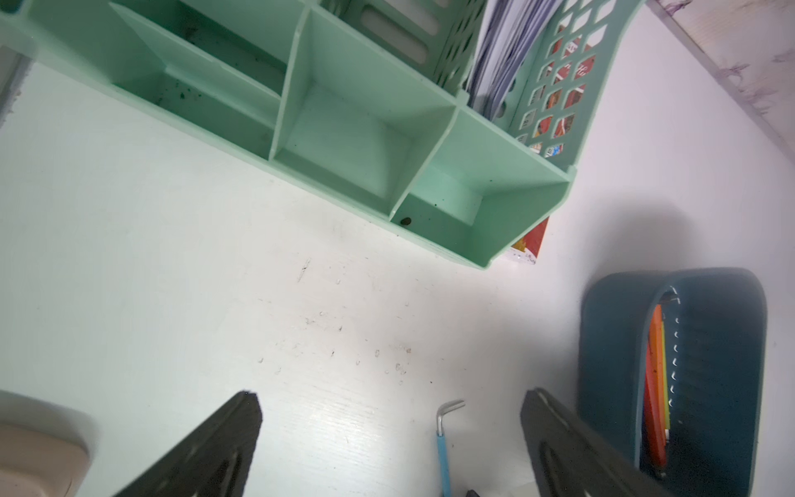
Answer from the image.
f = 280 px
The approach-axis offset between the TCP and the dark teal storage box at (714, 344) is 6.0 in.
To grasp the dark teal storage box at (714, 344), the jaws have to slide right.
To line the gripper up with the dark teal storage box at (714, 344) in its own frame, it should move 13.2 in right and 5.1 in down.
